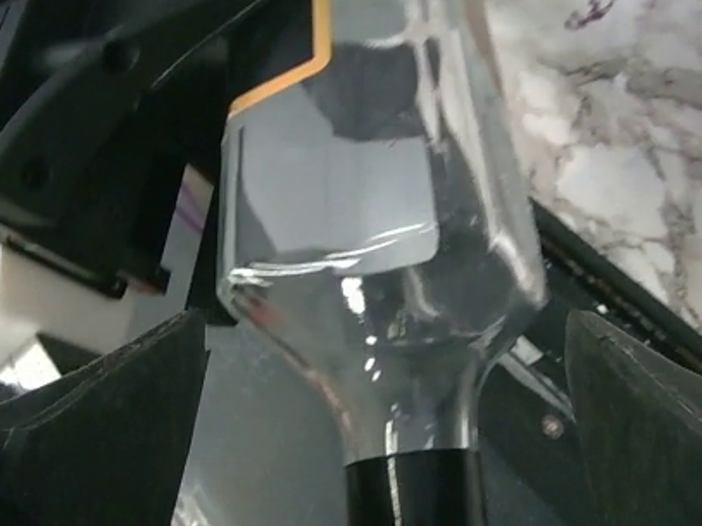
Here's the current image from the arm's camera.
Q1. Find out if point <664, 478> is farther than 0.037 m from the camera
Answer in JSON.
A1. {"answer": true}

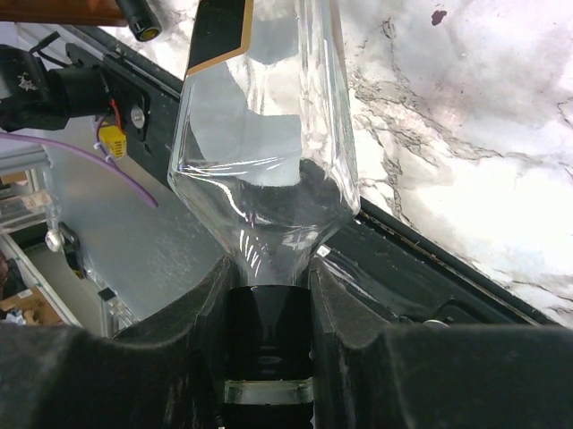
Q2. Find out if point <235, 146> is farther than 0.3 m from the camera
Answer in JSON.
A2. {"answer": false}

